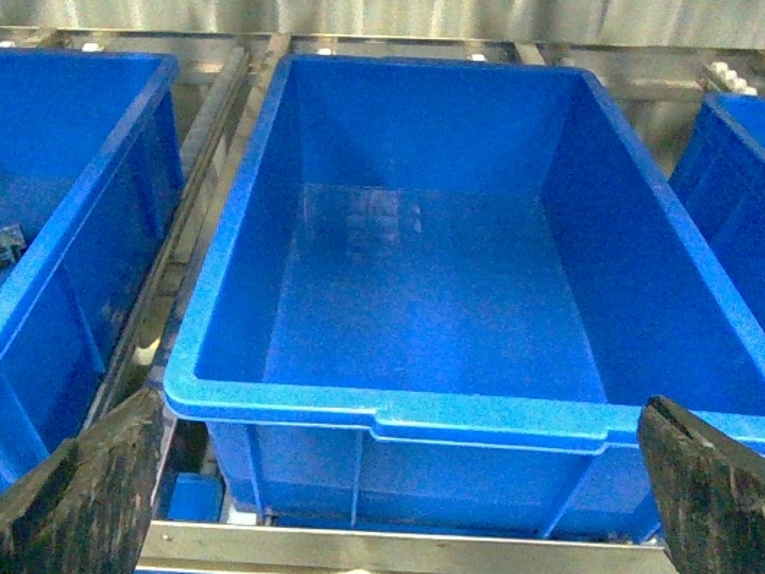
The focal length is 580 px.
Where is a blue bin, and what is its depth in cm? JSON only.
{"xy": [459, 275], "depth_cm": 65.0}
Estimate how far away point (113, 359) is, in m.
0.51
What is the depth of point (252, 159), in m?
0.53
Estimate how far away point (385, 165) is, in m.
0.76
